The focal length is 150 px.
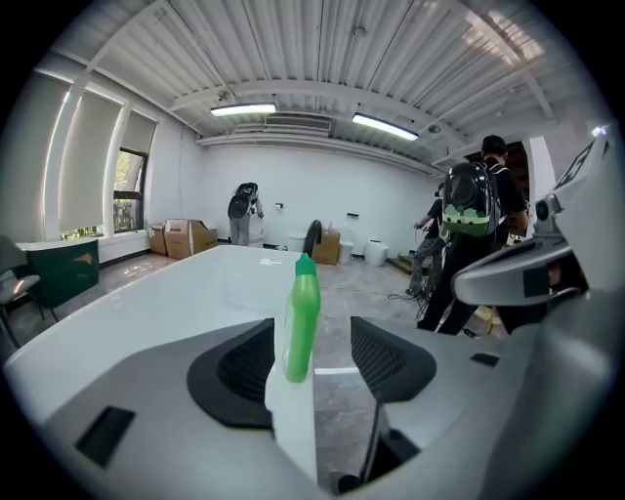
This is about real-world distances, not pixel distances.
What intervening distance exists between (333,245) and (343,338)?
6.028ft

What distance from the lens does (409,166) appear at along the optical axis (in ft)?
9.608

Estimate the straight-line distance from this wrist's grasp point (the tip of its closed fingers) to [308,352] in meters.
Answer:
0.145

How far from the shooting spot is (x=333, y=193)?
10.694ft

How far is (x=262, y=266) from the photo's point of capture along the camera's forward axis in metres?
1.082

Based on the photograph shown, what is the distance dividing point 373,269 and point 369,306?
58.17 inches

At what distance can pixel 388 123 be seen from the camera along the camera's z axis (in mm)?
1692

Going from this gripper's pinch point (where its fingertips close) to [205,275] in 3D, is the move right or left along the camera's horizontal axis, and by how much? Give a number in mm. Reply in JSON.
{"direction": "left", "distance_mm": 695}

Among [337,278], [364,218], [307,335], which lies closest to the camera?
[307,335]

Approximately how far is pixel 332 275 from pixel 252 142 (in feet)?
11.423

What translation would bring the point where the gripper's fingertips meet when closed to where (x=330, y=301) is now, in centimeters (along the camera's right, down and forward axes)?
(19.7, 50.3, 140.6)

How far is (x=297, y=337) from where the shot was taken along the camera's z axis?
19.4 cm

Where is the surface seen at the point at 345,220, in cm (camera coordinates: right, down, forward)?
(79.9, -68.8, 338.8)

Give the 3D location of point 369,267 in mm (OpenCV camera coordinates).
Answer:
(1214, 371, 2938)

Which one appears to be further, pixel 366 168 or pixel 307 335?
pixel 366 168

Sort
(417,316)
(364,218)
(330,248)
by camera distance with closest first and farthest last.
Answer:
(417,316) → (330,248) → (364,218)

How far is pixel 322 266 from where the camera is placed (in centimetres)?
260.7

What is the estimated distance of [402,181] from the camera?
10.378ft

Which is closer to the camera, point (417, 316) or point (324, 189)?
point (417, 316)

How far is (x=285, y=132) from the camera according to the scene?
2485mm

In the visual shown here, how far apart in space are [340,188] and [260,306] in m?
3.030

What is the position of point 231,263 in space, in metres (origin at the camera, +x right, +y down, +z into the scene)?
(-0.624, 0.109, 1.076)

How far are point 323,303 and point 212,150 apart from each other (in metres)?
4.352

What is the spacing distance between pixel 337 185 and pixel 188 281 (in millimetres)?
3299

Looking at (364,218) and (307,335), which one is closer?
(307,335)

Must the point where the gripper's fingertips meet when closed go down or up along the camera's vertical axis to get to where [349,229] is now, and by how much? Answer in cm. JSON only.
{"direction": "up", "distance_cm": 49.2}

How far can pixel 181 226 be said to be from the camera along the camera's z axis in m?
1.827
